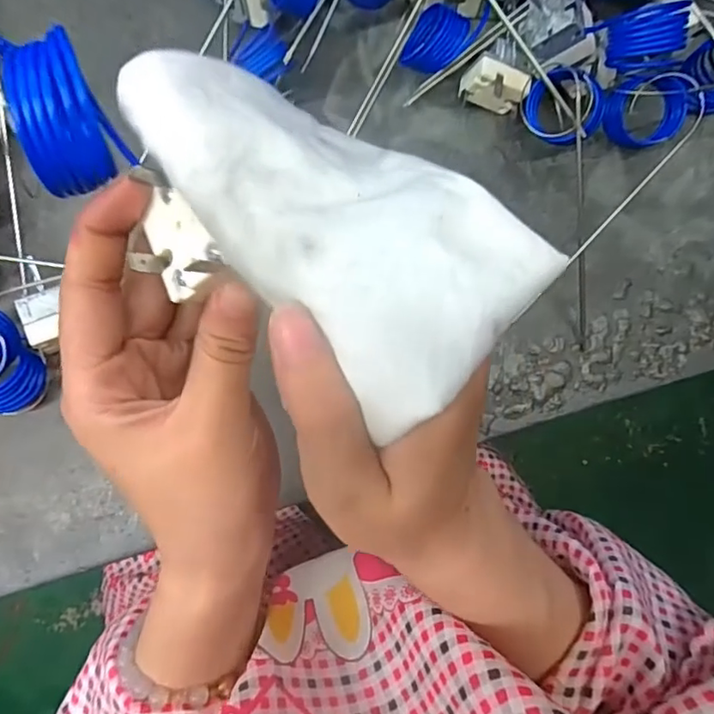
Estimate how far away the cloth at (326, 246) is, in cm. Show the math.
Endpoints: (125, 65), (480, 366)
True size ≈ 13.0 cm
Size in the image = √((480 − 125)² + (366 − 65)²) = 465 px
Focal length ≈ 560 px
Depth = focal length × true size ÷ size in the image = 560 × 13.0 ÷ 465 = 15.7 cm
